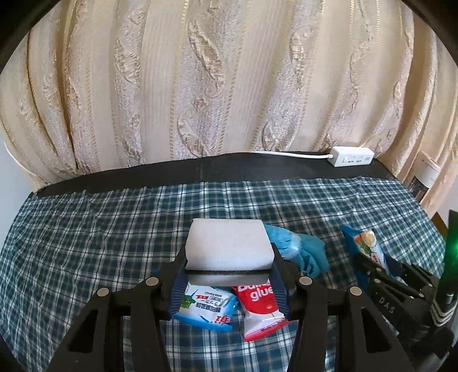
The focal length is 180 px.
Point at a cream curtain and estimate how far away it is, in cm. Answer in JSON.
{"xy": [229, 80], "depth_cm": 25.1}
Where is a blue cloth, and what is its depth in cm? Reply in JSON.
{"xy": [303, 252], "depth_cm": 17.3}
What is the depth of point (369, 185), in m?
0.333
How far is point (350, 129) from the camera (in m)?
0.355
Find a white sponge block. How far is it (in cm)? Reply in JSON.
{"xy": [227, 246], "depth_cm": 10.2}
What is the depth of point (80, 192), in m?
0.281
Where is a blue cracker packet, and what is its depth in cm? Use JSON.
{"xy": [205, 310], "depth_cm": 14.2}
